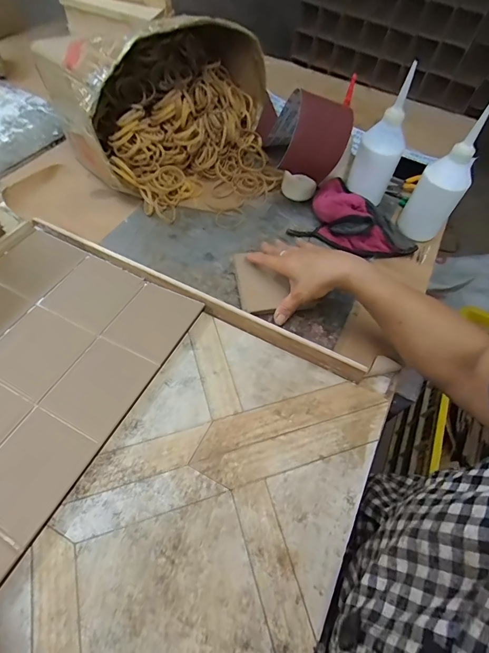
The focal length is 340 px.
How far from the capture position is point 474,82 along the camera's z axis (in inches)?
58.24

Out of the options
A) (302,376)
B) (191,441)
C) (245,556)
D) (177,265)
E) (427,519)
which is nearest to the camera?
(427,519)

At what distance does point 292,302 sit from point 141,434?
24.7cm

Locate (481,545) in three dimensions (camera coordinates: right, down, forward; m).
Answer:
(0.149, 0.138, 0.216)

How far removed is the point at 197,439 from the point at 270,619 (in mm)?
180

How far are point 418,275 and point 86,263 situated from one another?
1.727ft

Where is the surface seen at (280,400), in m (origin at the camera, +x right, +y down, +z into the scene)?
(0.045, 0.093, 0.431)

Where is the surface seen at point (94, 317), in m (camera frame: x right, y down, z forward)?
(-0.209, -0.013, 0.479)

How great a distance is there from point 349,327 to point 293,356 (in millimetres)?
103

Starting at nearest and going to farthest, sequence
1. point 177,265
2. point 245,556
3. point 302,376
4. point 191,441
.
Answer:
point 245,556 < point 191,441 < point 302,376 < point 177,265

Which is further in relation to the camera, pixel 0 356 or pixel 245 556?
pixel 0 356

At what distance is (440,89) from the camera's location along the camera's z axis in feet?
5.087

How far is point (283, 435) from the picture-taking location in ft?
1.334

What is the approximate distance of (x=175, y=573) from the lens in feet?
1.086

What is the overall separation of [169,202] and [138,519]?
48.0 cm

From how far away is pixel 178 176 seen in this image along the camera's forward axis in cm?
60.3

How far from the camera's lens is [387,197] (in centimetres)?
65.7

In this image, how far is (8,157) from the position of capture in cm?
65.5

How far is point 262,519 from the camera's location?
359 mm

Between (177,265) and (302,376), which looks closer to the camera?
(302,376)

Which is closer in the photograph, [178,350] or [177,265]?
[178,350]

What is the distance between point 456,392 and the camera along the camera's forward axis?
39.7 centimetres

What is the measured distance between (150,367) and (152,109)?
0.449m
